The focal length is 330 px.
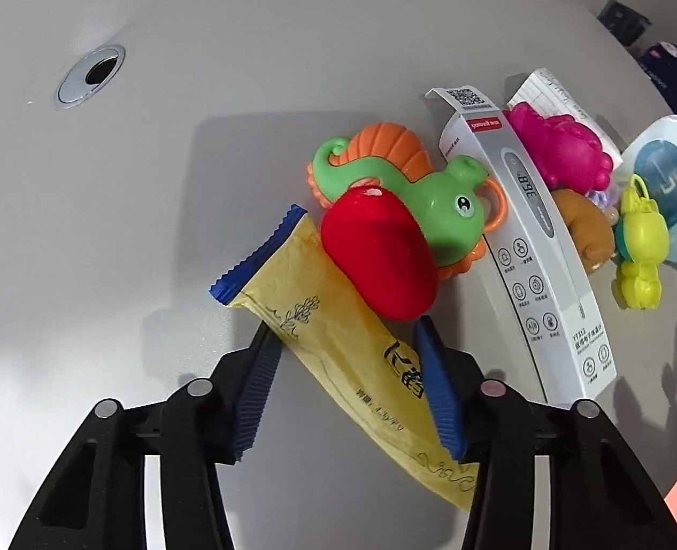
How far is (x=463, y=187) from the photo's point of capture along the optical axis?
0.102 metres

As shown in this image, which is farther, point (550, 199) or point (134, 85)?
point (134, 85)

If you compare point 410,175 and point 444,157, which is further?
point 444,157

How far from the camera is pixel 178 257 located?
0.121 meters

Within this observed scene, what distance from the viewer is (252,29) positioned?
6.27 inches

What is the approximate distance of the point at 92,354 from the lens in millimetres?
107

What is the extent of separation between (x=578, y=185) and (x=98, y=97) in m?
0.268

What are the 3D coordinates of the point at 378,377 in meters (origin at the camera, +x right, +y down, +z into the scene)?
(0.012, 0.032, 0.100)

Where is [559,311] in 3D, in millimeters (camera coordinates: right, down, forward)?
(81, 15, 101)

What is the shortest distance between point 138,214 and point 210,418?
99 millimetres

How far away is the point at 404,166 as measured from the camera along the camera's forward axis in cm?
10.6

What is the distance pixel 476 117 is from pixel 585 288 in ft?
0.270

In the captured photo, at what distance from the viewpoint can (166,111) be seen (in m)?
0.139

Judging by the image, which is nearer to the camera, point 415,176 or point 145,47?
point 415,176

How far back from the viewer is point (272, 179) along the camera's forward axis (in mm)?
132

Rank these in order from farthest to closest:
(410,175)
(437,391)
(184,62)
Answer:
(184,62)
(410,175)
(437,391)

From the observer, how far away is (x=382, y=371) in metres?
0.100

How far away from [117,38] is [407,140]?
23.3 cm

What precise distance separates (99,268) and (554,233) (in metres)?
0.188

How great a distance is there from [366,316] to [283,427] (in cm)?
5.2

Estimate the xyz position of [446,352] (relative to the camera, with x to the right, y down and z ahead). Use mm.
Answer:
(31, 22, 89)

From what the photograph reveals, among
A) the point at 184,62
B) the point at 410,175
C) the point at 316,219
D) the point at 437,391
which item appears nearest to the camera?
the point at 437,391

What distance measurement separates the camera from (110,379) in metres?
0.105
